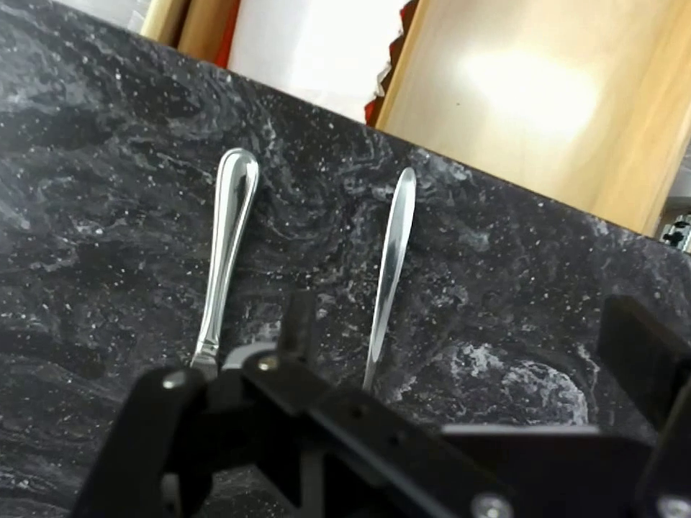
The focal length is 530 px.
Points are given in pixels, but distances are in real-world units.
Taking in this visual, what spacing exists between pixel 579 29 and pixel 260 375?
451mm

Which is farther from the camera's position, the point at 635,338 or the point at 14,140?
the point at 14,140

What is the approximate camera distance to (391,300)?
29.6 centimetres

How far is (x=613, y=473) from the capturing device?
0.279 ft

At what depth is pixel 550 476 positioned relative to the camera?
0.084m

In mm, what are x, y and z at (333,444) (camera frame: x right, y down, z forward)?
(-2, 31, 88)

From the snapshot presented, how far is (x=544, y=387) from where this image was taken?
0.306 meters

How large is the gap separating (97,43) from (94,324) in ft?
0.484

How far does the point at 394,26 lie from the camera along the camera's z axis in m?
0.411

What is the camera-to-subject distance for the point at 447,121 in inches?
17.45

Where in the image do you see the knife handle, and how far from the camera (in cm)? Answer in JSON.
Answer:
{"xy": [229, 245], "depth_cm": 28.4}

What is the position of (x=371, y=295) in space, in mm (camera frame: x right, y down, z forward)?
(14, 20, 296)

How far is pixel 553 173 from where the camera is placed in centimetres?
45.1

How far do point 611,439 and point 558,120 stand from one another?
0.407 m

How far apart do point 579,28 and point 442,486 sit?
471mm

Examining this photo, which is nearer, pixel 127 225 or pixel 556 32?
pixel 127 225

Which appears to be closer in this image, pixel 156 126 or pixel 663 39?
pixel 156 126

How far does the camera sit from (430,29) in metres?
0.436
